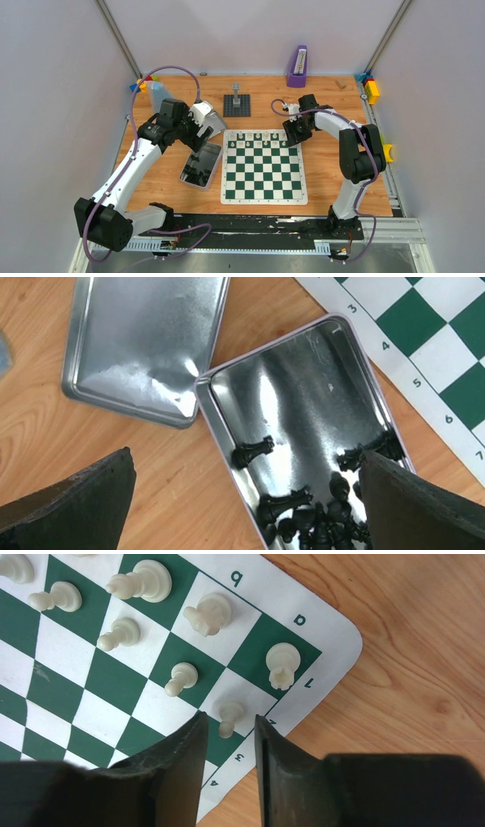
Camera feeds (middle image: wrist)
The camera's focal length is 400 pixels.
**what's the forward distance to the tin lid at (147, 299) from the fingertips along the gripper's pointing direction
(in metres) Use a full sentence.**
The gripper's remaining advance to be level with the tin lid at (147, 299) is 0.189 metres.

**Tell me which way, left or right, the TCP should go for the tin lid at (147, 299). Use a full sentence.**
To bring the tool in line with the tin lid at (147, 299), nudge it left.

